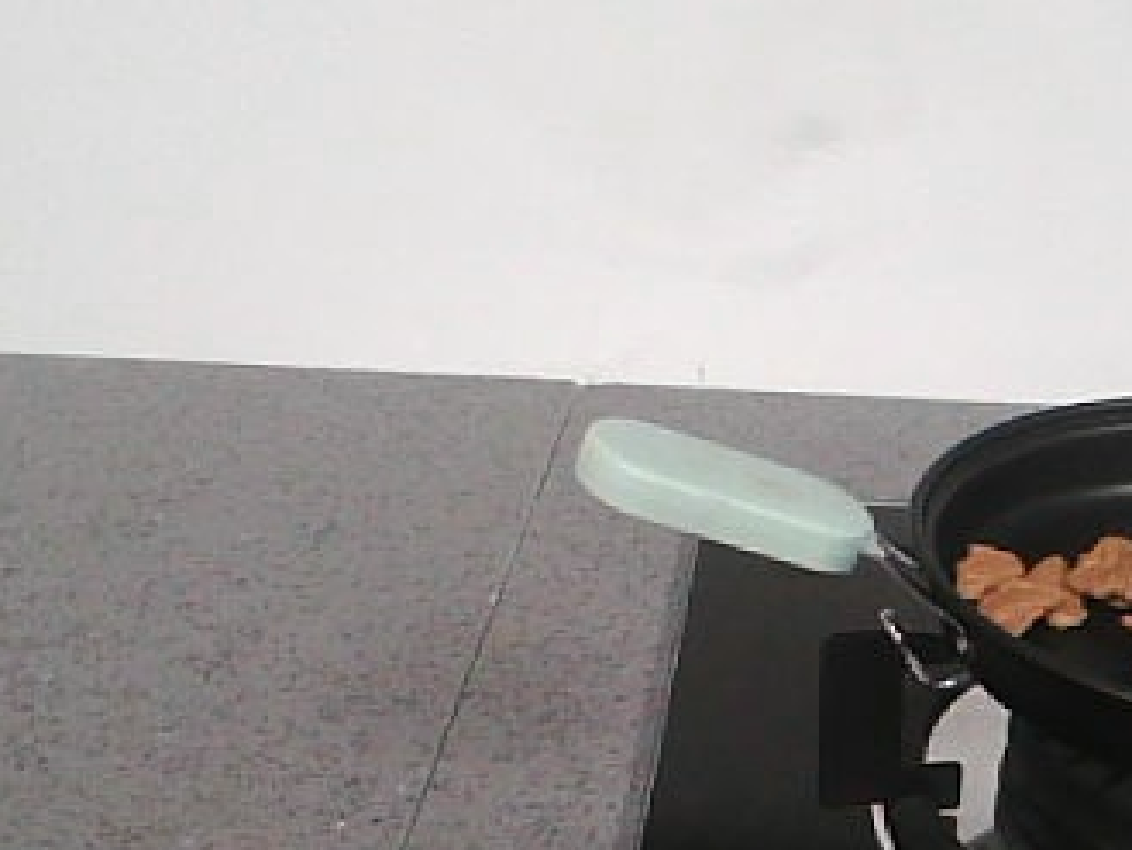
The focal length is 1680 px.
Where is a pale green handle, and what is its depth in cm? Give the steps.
Pixel: (682, 483)
Edge pixels: (579, 449), (874, 543)
Size in the image = √((874 − 579)² + (543 − 449)²) = 310 px
Real size ≈ 6.6 cm
Distance = focal length × real size ÷ size in the image = 1680 × 6.6 ÷ 310 = 35.8 cm
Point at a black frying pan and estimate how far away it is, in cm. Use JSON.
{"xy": [1044, 483], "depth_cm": 44.9}
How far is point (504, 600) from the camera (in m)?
0.54
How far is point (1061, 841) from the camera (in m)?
0.41
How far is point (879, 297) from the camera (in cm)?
65.4
